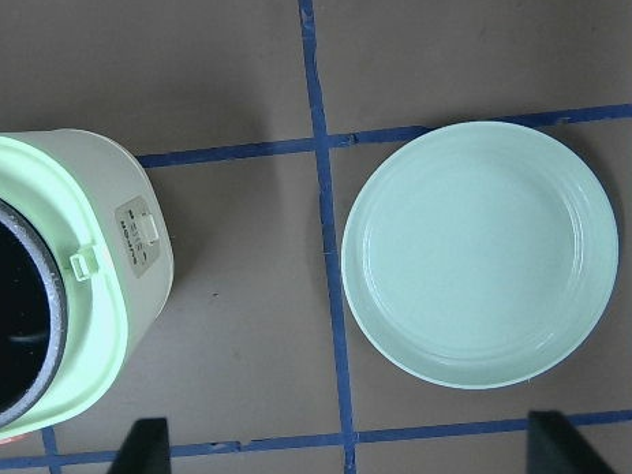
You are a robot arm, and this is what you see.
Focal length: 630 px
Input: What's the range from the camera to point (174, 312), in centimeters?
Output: 50.6 cm
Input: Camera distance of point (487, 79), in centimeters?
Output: 46.5 cm
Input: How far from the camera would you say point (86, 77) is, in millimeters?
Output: 467 mm
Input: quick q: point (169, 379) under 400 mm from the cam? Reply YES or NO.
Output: NO
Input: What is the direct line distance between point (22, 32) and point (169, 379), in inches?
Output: 11.5 in
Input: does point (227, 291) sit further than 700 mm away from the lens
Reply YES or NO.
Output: NO
